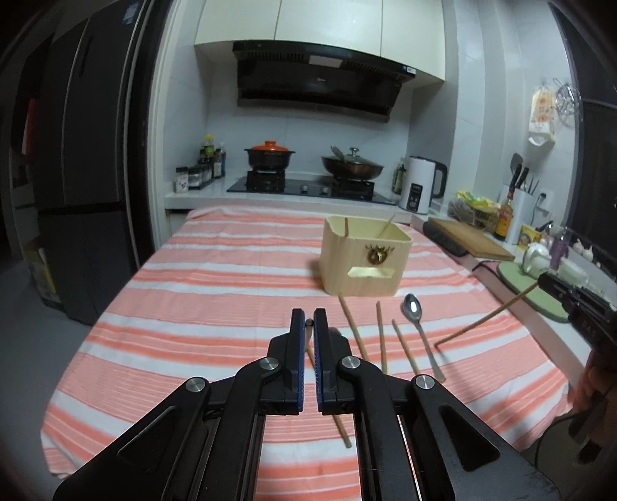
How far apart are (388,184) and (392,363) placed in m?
1.379

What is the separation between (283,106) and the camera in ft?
3.946

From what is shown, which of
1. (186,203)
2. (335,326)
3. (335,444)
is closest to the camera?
(335,444)

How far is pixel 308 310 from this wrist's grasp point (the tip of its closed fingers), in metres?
0.285

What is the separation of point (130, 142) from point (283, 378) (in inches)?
38.28

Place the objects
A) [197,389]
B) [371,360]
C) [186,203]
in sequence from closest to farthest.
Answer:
[197,389] < [371,360] < [186,203]

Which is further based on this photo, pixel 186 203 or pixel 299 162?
pixel 299 162

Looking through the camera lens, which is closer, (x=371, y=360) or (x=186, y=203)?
(x=371, y=360)

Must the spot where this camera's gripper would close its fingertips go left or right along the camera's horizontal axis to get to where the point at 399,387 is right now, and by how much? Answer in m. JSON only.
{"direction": "right", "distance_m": 0.033}

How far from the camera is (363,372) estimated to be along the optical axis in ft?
0.242

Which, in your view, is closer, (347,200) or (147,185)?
(147,185)

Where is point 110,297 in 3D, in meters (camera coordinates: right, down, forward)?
(-1.017, 0.220, 0.918)

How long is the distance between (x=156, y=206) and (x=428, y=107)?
1474 millimetres

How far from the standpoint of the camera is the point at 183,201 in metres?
0.832

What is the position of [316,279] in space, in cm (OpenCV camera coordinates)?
(2.2, 5.3, 50.2)

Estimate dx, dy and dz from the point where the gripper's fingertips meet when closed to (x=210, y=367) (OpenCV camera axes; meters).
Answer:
(-0.126, 0.114, 0.143)

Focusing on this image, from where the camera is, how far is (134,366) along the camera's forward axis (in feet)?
0.779

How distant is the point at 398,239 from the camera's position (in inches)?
18.77

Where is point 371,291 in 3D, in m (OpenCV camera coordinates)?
(0.128, 0.073, 0.456)

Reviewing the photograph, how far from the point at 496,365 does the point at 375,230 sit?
0.392m

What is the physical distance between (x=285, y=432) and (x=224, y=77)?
1.596m

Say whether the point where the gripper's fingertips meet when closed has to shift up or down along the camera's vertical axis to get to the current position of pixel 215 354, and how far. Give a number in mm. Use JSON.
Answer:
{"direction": "down", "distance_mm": 103}

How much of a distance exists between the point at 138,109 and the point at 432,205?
4.558 ft

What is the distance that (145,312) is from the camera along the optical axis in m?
0.337

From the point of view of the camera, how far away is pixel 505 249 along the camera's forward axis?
607 millimetres

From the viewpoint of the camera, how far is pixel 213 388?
0.229 feet

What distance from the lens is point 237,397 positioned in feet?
0.204
